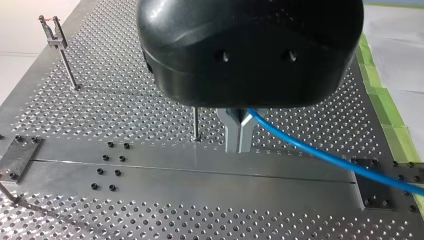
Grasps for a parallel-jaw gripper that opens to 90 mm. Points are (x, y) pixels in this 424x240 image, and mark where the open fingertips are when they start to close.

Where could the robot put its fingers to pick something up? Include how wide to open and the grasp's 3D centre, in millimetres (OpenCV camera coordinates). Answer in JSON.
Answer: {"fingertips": [[32, 31], [74, 33]], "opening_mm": 80, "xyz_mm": [-304, -178, 576]}

